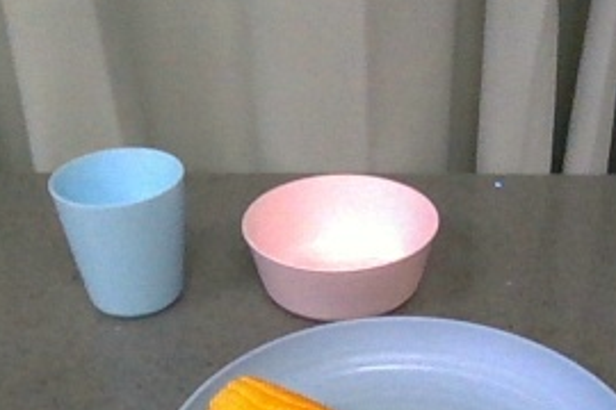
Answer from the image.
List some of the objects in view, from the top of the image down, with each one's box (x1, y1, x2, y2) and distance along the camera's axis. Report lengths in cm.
1. light blue cup: [48, 148, 185, 317], 50.8 cm
2. pink bowl: [242, 175, 438, 321], 61.5 cm

